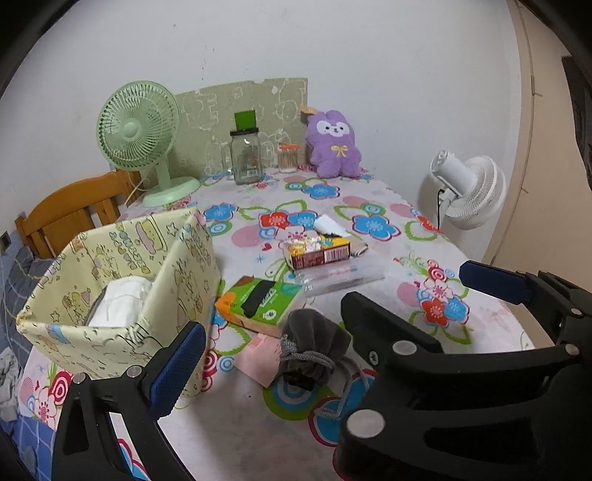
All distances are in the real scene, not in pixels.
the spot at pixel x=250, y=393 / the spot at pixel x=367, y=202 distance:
39 cm
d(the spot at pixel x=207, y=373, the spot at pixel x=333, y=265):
17 cm
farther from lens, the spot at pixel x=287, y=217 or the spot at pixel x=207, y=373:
the spot at pixel x=287, y=217
